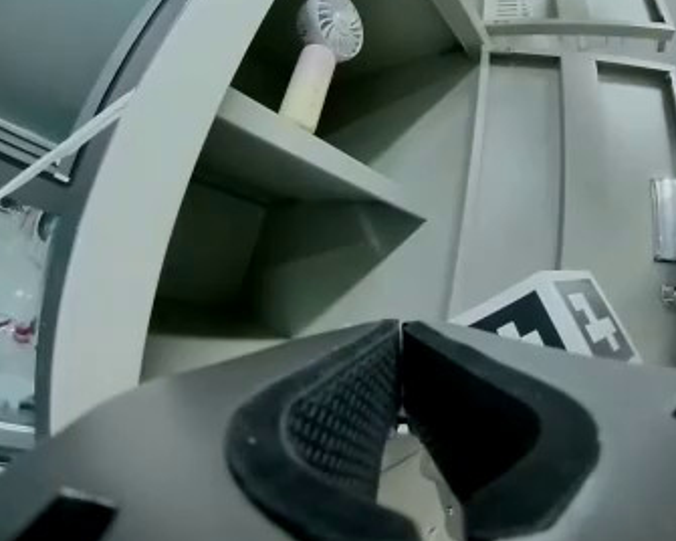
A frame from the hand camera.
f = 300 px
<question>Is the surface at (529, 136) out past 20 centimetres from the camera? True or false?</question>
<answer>True</answer>
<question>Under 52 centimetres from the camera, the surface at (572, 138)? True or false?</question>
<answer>True</answer>
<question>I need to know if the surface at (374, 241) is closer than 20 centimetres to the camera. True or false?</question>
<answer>False</answer>
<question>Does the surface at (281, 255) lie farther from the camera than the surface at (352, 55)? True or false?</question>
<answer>True</answer>
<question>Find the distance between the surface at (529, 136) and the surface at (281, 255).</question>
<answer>41.5 centimetres</answer>
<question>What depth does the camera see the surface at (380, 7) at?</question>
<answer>28.6 centimetres</answer>
